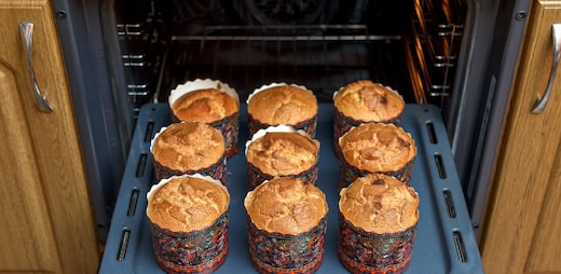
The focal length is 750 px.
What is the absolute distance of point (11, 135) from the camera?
1.43 meters

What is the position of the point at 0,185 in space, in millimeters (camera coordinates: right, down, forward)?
(-563, 97, 1505)

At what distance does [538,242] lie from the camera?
1590 mm

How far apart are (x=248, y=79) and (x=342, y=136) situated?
1.64 feet

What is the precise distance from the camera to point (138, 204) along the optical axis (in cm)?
140

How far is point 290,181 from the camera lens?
1.27 m

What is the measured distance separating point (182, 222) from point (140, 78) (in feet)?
1.68

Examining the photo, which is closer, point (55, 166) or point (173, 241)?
point (173, 241)

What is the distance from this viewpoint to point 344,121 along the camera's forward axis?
4.84 ft

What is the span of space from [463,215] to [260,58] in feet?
2.47

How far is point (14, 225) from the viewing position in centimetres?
158

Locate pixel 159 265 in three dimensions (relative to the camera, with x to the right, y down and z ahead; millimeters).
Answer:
(-208, 221, 1285)

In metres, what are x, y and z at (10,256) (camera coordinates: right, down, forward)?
(-0.59, 0.26, 1.64)

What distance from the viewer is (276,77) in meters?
1.87

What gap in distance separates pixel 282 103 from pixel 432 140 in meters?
0.33

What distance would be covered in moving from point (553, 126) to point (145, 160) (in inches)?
31.1

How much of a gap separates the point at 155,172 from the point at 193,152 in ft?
0.31

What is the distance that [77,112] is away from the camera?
1412 mm

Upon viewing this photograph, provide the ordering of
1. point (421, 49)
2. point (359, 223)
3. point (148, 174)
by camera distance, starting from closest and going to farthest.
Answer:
1. point (359, 223)
2. point (148, 174)
3. point (421, 49)

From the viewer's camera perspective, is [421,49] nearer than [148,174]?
No

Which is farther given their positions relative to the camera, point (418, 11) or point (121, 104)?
point (418, 11)

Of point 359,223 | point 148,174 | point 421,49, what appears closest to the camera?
point 359,223

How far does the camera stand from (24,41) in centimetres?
128
